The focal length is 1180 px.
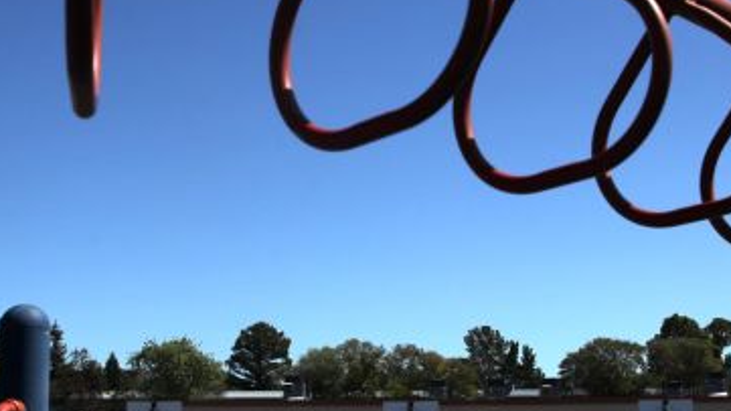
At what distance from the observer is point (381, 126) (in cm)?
247

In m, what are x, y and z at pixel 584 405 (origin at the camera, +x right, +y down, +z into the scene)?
(9.66, 8.86, 51.69)

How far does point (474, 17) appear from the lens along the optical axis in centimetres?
236

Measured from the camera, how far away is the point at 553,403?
52187mm

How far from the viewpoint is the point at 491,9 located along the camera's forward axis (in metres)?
2.36

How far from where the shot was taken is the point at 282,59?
2549 mm

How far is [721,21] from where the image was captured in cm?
307

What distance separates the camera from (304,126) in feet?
8.37

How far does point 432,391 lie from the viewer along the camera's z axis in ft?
201

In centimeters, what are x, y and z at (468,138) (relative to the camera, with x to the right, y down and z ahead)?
(27, -17, 303)

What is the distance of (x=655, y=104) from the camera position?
2.73 meters
